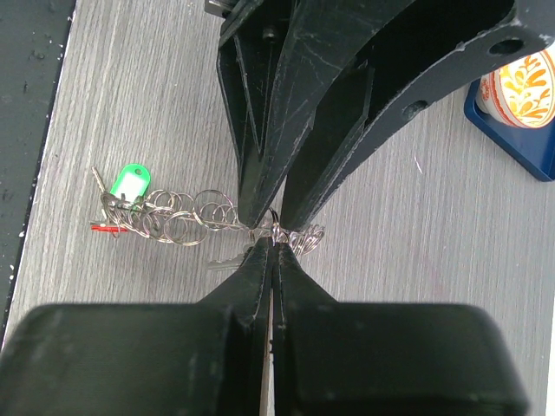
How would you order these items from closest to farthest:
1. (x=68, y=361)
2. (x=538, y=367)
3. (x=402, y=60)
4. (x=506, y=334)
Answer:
1. (x=68, y=361)
2. (x=402, y=60)
3. (x=506, y=334)
4. (x=538, y=367)

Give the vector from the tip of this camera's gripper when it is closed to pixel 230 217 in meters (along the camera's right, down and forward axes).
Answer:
(-0.041, -0.009, 0.158)

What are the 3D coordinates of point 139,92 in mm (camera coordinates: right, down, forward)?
(-114, -94, 275)

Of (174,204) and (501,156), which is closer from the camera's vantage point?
(174,204)

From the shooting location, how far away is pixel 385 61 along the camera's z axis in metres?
0.11

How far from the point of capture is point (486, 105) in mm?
425

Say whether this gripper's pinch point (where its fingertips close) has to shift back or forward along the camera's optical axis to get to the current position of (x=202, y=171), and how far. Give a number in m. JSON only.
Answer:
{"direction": "forward", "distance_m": 0.148}

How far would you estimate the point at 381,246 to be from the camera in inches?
15.06

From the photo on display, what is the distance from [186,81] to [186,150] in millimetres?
60

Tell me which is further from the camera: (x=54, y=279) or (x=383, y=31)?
(x=54, y=279)

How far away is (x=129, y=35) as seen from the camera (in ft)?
0.89

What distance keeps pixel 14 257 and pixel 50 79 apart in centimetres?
13.3

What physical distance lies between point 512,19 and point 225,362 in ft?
0.32

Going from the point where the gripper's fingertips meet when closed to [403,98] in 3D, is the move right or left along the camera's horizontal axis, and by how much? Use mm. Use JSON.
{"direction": "right", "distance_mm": 44}

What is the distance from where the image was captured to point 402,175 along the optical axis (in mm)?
398

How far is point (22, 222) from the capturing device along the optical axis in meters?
0.24

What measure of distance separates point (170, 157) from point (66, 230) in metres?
0.10

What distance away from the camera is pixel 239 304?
0.08 meters

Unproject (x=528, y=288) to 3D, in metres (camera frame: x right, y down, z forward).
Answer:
(0.374, 0.121, 0.503)

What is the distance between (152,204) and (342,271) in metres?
0.20

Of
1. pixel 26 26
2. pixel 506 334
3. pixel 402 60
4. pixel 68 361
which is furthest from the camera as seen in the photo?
pixel 506 334

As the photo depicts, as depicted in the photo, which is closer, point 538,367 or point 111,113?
point 111,113

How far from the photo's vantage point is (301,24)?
8.4 cm

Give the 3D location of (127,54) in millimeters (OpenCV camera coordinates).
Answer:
(-122, -124, 272)

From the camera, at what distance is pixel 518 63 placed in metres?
0.44

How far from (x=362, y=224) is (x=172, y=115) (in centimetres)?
22.2

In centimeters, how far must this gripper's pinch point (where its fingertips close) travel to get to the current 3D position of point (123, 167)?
17.8
